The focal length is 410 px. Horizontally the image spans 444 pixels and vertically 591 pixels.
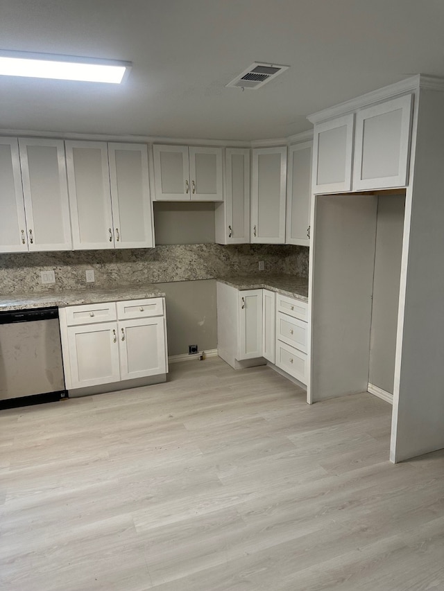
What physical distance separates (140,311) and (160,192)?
3.82 feet

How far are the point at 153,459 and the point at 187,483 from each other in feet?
1.21

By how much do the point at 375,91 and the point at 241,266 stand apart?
250 centimetres

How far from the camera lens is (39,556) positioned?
1.98m

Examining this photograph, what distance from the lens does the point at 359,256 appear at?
11.4 feet

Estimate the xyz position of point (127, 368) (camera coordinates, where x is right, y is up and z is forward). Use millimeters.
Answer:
(-880, -683, 3803)

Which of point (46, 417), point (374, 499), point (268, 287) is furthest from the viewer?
point (268, 287)

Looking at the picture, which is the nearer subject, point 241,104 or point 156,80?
point 156,80

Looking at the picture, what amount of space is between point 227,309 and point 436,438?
7.53ft

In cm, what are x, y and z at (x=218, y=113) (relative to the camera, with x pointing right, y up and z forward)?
(-3, 133, 299)

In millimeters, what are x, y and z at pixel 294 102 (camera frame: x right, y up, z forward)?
(483, 1289, 2727)

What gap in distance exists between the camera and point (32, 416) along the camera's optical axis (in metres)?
3.37

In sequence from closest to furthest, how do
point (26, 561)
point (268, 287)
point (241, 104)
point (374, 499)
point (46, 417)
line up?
point (26, 561) → point (374, 499) → point (241, 104) → point (46, 417) → point (268, 287)

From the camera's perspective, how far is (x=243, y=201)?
14.0 ft

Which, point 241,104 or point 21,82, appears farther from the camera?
point 241,104

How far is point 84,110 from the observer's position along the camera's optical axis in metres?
2.81

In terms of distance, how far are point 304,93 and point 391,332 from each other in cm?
200

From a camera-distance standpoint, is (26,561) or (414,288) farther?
(414,288)

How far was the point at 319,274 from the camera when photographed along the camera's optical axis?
332 centimetres

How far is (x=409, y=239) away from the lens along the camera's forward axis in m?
2.40

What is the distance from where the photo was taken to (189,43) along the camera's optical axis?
5.84ft

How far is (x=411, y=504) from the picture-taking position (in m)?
2.28

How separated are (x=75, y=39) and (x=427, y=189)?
6.49 ft
